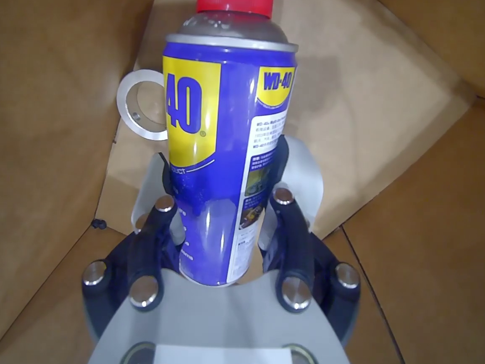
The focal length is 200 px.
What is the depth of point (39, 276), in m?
0.154
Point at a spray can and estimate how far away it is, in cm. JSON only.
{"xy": [230, 64], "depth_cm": 7.1}
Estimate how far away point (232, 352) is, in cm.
4.5
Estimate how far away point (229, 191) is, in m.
0.096
